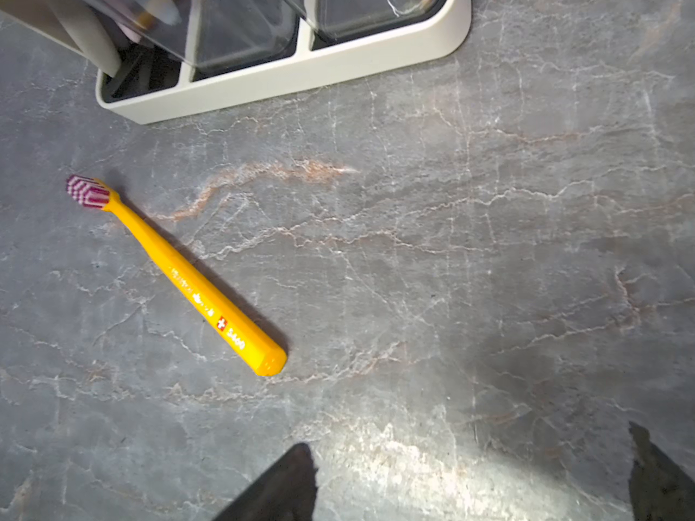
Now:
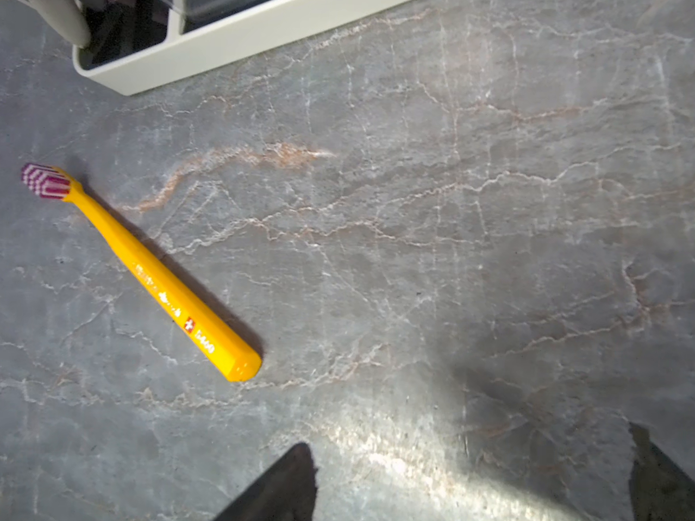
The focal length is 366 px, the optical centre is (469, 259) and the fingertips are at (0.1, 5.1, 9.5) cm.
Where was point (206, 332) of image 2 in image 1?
[237, 330]
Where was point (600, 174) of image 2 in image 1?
[595, 191]
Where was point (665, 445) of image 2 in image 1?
[654, 431]
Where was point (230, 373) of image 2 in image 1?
[259, 368]
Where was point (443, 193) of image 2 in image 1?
[456, 206]
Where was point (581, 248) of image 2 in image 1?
[579, 256]
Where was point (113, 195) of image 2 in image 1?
[149, 205]
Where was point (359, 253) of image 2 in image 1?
[379, 260]
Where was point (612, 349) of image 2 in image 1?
[606, 344]
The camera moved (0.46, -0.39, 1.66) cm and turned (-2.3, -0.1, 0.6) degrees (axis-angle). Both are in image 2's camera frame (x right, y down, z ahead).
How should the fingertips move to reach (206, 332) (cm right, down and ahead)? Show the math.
In image 1: (237, 330)
Lens distortion: small
With the camera's turn undone = (237, 330) rotated by (2.3, 0.1, -0.6) degrees = (240, 317)
Disparity in x = 240 - 206 = 34 px
Pixels from centre = 240 - 469 = -229 px
Depth = (focal length * move right - pixels from centre * move ahead) / disparity = (366 * 0.46 - (-229) * 1.66) / 34 = (168.36 - (-380.14)) / 34 = 548.5 / 34 = 16.1 cm
Right of the camera: about -11.6 cm
Down from the camera: about 3.0 cm
Offset = (right, down, depth) - fingertips = (-11.6, 3.0, 16.1) - (0.1, 5.1, 9.5) = (-11.7, -2.1, 6.6) cm
Between the fingers? no
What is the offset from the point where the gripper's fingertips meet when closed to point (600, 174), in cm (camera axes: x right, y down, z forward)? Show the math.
In image 1: (595, 191)
Lens distortion: small
With the camera's turn undone = (595, 191) rotated by (2.3, 0.1, -0.6) degrees = (596, 174)
Disparity in x = 596 - 600 = -4 px, too small to triangulate
Depth by eye: about 12.7 cm
Right of the camera: about 4.5 cm
Down from the camera: about -2.8 cm
Offset = (right, down, depth) - fingertips = (4.5, -2.8, 12.7) - (0.1, 5.1, 9.5) = (4.4, -7.9, 3.2) cm
Between the fingers? no
